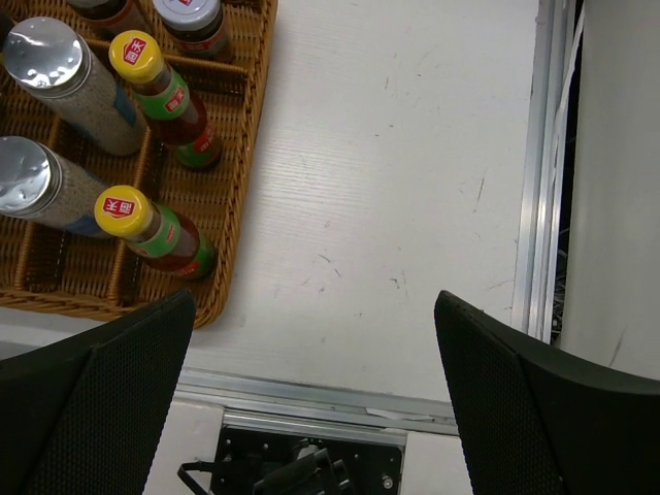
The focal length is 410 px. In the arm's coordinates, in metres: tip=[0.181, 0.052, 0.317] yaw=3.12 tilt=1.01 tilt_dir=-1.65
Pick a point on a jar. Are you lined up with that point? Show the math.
Jar: at (48, 59)
Where the gripper would land if it went straight down: (299, 300)
Offset right in the picture ≈ -0.196 m
Offset up in the picture ≈ 0.179 m
Picture right, in the arm's axes = (cos(yaw), sin(yaw)) = (cos(3.12), sin(3.12)) = (-1.000, 0.022)
Picture up, in the arm's axes = (-sin(yaw), cos(yaw)) = (-0.022, -1.000)
Move = offset right × picture right + offset up × picture up = -0.196 × (-1.000, 0.022) + 0.179 × (-0.022, -1.000) = (0.192, -0.183) m
Goal = tip + move = (0.181, 0.052) + (0.192, -0.183) = (0.373, -0.131) m
Distance to move = √(0.192² + (-0.183)²) = 0.265 m
Lined up (within 0.02 m)? 0.265 ≥ 0.02, so no
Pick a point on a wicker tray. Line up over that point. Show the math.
Wicker tray: at (54, 272)
Where the gripper would land if it went straight down: (299, 300)
Offset right in the picture ≈ -0.260 m
Offset up in the picture ≈ 0.026 m
Picture right, in the arm's axes = (cos(yaw), sin(yaw)) = (cos(3.12), sin(3.12)) = (-1.000, 0.022)
Picture up, in the arm's axes = (-sin(yaw), cos(yaw)) = (-0.022, -1.000)
Move = offset right × picture right + offset up × picture up = -0.260 × (-1.000, 0.022) + 0.026 × (-0.022, -1.000) = (0.259, -0.032) m
Goal = tip + move = (0.181, 0.052) + (0.259, -0.032) = (0.440, 0.020) m
Distance to move = √(0.259² + (-0.032)²) = 0.261 m
Lined up already (within 0.02 m)? 0.261 ≥ 0.02, so no
